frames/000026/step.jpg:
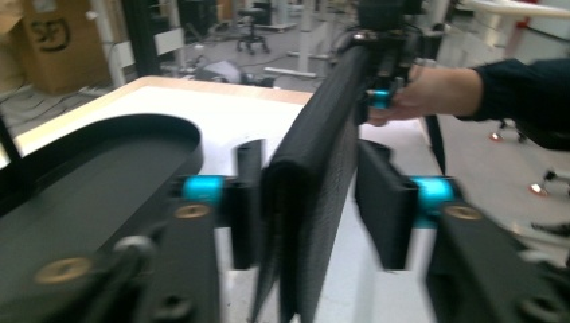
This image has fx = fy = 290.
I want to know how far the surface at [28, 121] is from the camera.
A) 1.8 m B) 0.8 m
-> A
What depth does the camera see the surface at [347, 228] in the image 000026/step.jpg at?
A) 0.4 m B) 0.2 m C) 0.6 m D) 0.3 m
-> D
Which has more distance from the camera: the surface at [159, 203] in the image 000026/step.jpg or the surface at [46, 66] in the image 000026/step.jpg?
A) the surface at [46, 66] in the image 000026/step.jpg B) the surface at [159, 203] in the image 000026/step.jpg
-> A
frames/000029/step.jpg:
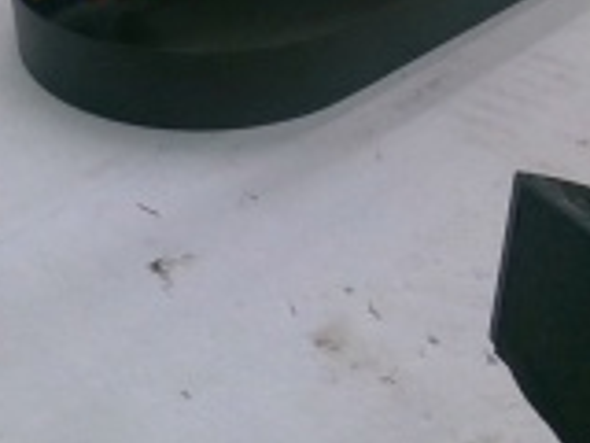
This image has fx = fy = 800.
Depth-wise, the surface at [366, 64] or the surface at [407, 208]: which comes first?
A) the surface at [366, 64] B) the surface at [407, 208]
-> B
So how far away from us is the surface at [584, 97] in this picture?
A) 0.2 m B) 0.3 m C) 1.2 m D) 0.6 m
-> B
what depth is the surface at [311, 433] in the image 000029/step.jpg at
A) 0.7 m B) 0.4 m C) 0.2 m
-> C
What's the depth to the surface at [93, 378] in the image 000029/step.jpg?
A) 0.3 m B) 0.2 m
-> B
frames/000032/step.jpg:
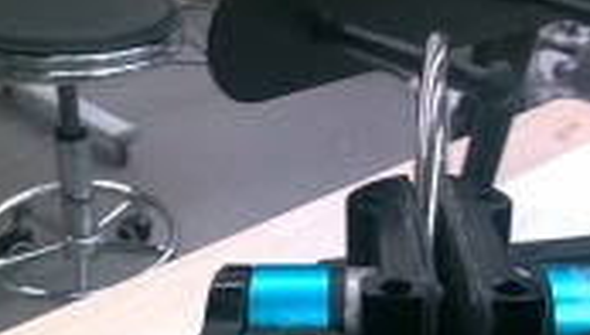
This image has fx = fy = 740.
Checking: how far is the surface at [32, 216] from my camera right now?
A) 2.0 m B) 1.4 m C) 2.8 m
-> B
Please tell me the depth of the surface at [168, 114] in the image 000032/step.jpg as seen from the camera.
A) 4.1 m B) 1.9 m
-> B
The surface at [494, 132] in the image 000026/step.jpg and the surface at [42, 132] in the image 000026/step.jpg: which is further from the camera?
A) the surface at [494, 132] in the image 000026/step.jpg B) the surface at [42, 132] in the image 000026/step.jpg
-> A
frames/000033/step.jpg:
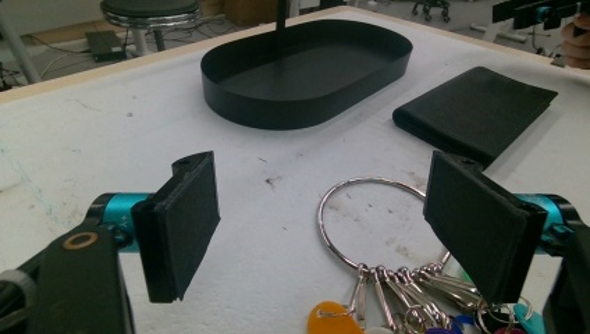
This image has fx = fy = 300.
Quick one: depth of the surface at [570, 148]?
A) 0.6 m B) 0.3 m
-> B
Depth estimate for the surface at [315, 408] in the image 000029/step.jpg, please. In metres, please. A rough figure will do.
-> 0.2 m
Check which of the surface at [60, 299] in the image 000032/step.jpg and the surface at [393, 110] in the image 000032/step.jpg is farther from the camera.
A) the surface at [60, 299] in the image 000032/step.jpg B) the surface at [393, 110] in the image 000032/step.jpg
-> B
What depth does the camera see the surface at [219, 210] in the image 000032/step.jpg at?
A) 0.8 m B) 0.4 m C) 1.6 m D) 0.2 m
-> C
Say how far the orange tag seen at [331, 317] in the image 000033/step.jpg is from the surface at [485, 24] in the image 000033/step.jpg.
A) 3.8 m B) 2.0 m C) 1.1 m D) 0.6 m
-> A
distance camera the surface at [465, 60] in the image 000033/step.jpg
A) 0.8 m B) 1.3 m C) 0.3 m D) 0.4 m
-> D
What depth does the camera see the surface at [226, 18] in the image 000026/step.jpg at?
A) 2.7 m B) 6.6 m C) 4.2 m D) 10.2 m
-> C
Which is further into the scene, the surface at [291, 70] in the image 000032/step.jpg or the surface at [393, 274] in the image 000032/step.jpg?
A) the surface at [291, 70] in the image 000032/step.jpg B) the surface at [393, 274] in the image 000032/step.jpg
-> A
